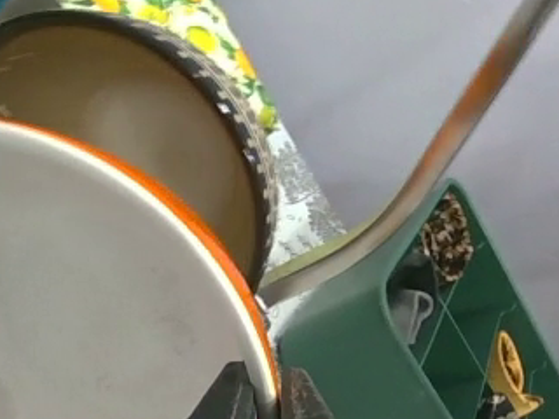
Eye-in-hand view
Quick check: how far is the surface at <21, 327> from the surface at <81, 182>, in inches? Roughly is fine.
2 in

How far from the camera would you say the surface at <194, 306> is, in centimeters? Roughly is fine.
13 cm

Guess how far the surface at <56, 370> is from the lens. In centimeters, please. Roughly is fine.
15 cm

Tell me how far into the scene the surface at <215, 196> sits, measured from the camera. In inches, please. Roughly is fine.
8 in

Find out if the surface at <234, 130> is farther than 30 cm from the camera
no

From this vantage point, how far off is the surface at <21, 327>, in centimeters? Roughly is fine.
15 cm

